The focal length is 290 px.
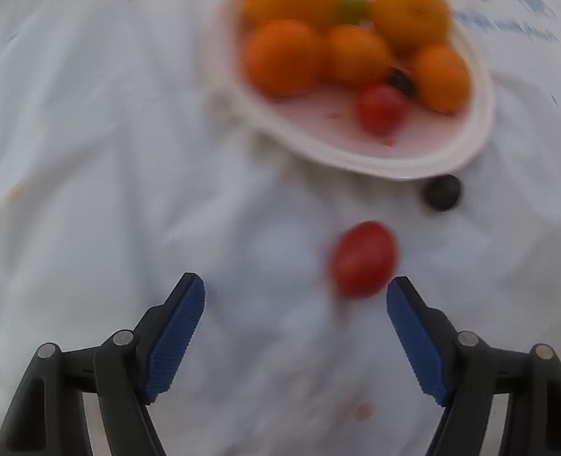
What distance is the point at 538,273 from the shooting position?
140mm

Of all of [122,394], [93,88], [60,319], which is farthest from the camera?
[93,88]

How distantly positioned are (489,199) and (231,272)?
0.161 m

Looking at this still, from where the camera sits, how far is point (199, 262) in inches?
5.08

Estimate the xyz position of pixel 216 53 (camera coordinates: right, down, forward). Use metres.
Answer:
(-0.036, -0.092, 0.134)

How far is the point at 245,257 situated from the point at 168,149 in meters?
0.066

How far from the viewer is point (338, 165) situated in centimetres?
12.6

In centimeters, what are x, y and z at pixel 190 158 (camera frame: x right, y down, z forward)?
(-4.5, -3.4, 13.7)

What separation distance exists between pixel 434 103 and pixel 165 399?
0.727 feet

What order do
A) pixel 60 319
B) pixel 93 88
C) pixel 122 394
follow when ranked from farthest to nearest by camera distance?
pixel 93 88 → pixel 60 319 → pixel 122 394

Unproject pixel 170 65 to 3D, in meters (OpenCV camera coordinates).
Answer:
(-0.067, -0.095, 0.146)

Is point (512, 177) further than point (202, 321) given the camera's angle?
Yes

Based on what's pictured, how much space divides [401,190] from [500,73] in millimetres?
160

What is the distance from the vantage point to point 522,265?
14.2 cm

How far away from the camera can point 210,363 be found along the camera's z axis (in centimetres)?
12.3

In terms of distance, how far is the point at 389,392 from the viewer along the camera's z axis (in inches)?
4.95

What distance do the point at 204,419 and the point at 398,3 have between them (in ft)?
0.841

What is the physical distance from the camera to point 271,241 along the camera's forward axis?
5.37 inches

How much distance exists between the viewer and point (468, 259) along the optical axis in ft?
0.482

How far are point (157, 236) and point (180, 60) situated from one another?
105 millimetres

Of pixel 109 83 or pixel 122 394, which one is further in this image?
pixel 109 83

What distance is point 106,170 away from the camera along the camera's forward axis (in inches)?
5.02

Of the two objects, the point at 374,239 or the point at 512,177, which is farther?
the point at 512,177
